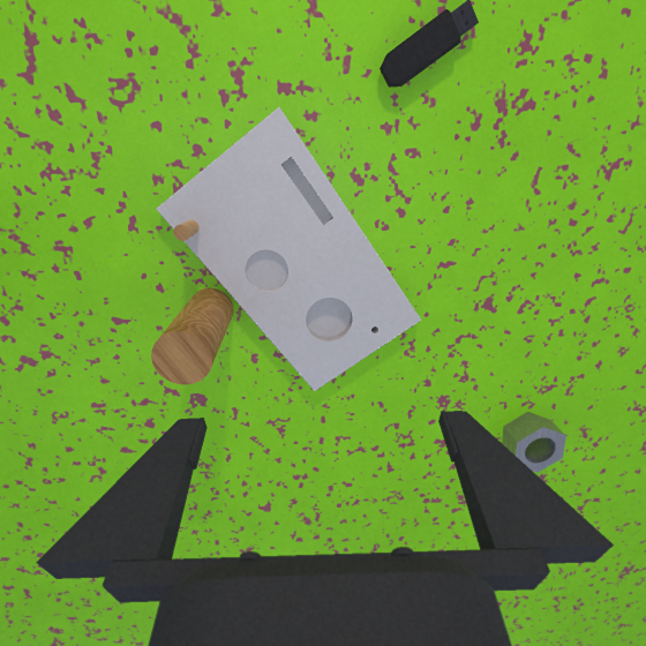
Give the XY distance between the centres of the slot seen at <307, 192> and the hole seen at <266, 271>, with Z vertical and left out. 5.4 cm
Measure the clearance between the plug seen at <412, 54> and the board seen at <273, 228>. 5.6 cm
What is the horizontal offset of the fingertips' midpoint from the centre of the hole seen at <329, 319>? 1.6 cm
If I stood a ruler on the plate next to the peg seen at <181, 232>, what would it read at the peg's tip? 2.2 cm
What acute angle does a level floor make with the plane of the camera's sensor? 22°
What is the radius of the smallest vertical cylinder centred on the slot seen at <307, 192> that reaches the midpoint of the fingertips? 7.2 cm
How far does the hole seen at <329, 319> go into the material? 0.8 cm
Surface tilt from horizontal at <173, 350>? 0°
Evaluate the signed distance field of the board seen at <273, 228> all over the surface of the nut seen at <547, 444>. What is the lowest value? 12.7 cm
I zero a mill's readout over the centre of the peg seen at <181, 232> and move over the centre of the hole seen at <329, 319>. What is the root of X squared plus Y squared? 10.2 cm
